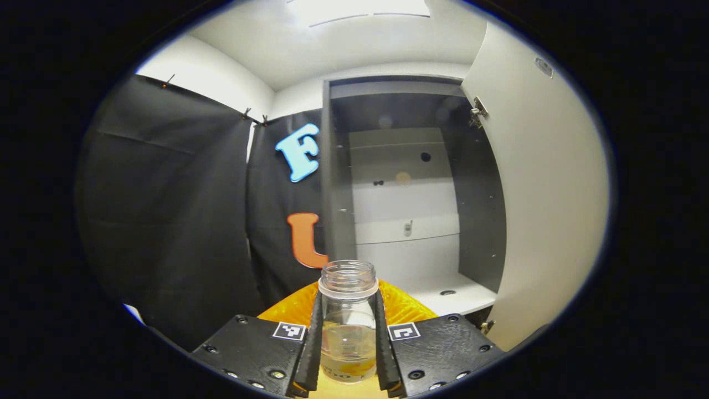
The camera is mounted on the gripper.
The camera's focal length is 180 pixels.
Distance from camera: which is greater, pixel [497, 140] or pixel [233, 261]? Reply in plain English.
Pixel [233, 261] lies farther out.
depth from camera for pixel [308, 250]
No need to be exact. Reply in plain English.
Somewhere near 81 cm.
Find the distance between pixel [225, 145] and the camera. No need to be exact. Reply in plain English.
75 cm, roughly.
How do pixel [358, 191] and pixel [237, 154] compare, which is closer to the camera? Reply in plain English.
Should be pixel [358, 191].
